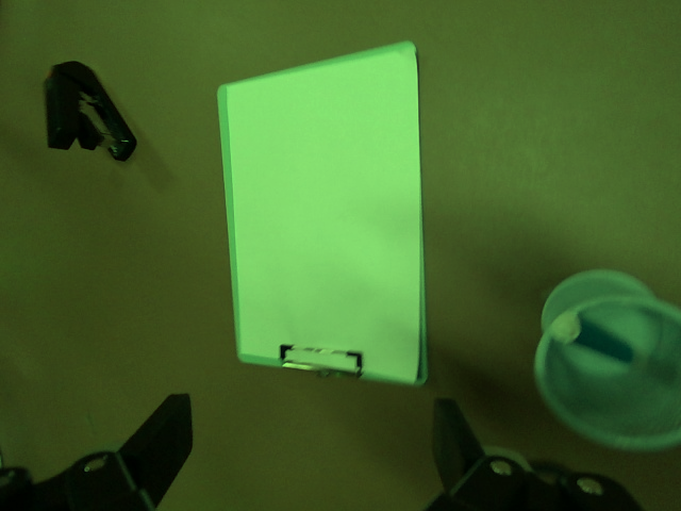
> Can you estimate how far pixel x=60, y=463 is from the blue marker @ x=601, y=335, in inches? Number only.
31.8
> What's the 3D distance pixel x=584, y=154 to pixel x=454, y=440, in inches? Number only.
10.8
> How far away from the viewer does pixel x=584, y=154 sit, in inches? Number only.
12.2
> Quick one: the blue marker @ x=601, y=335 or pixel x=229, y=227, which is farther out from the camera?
pixel x=229, y=227
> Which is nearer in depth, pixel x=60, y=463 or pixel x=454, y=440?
pixel x=454, y=440
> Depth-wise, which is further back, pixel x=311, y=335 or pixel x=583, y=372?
pixel x=311, y=335
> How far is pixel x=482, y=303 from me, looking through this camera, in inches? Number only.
14.0
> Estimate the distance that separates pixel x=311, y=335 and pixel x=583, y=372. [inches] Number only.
9.7
